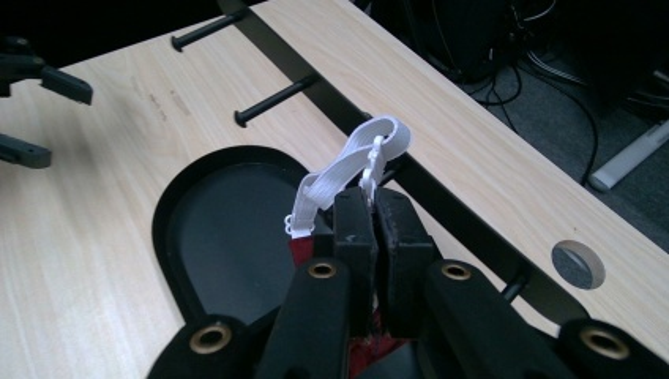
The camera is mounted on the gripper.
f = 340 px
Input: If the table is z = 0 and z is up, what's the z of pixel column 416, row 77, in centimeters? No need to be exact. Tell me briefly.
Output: Pixel column 416, row 77 is 0cm above the table.
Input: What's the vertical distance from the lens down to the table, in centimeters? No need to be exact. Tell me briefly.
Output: The camera is 31cm above the table.
